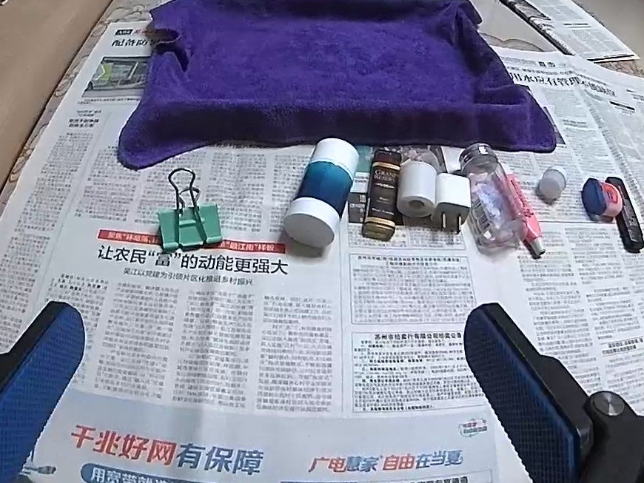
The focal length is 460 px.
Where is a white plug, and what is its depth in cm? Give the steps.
Position in the image: (452, 191)
Edge pixels: (449, 231), (454, 174)
Size in the image = √((454 - 449)² + (231 - 174)²) = 57 px
Real size ≈ 4.2 cm
Distance from the camera = focal length · real size / size in the image = 460 · 4.2 / 57 = 33.9 cm
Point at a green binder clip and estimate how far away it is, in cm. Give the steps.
Position in the image: (185, 228)
Edge pixels: (158, 212), (214, 204)
Size in the image = √((214 - 158)² + (212 - 204)²) = 57 px
Real size ≈ 3.8 cm
Distance from the camera = focal length · real size / size in the image = 460 · 3.8 / 57 = 30.7 cm
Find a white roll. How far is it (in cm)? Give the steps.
Position in the image: (415, 181)
Edge pixels: (413, 217), (419, 160)
Size in the image = √((419 - 413)² + (217 - 160)²) = 57 px
Real size ≈ 4.2 cm
Distance from the camera = focal length · real size / size in the image = 460 · 4.2 / 57 = 33.9 cm
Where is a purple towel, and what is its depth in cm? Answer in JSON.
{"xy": [275, 68], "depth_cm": 43.7}
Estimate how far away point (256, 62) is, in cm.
44.3
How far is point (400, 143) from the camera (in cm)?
37.3
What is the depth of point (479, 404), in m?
0.231
